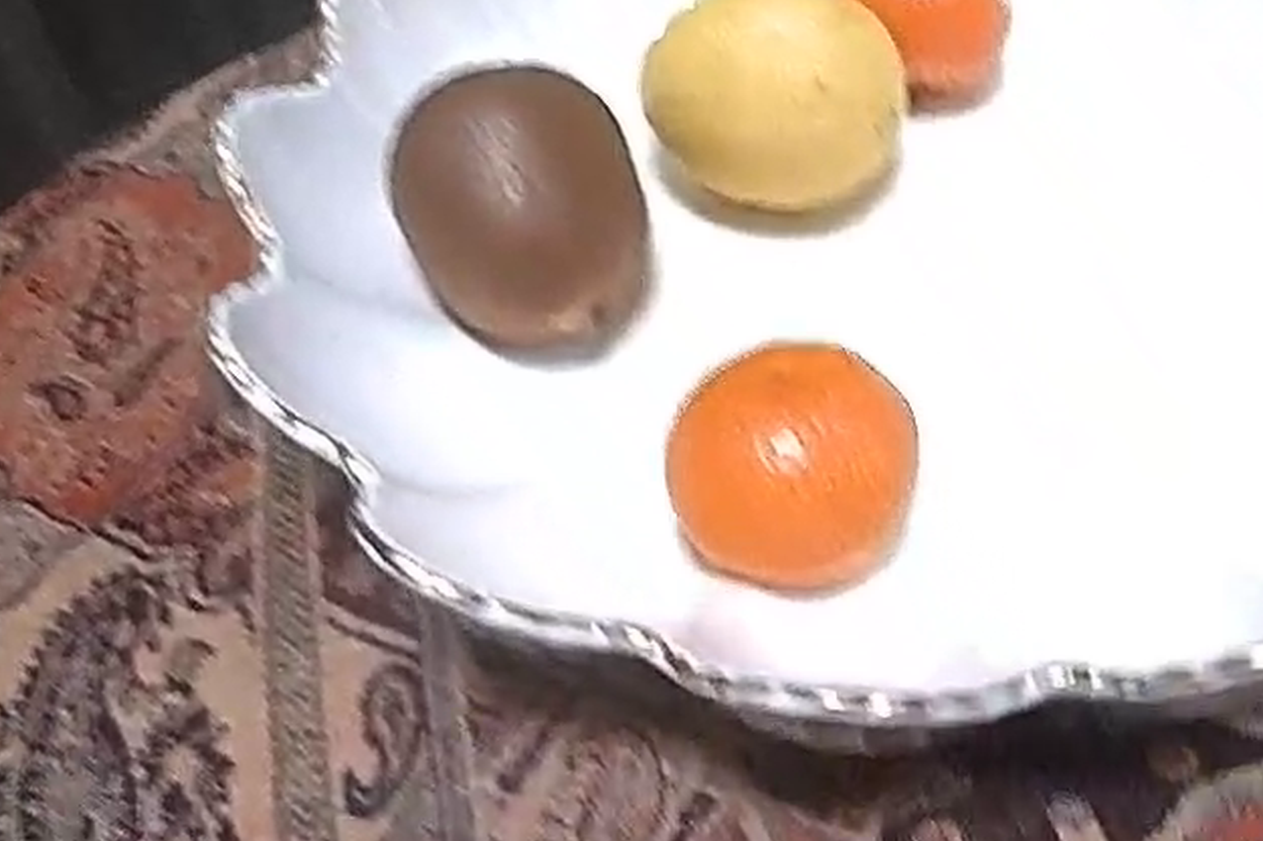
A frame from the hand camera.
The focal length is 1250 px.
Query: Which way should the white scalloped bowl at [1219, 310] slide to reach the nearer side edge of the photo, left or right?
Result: Right.
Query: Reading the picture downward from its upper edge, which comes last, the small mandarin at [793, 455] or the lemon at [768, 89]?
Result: The small mandarin.
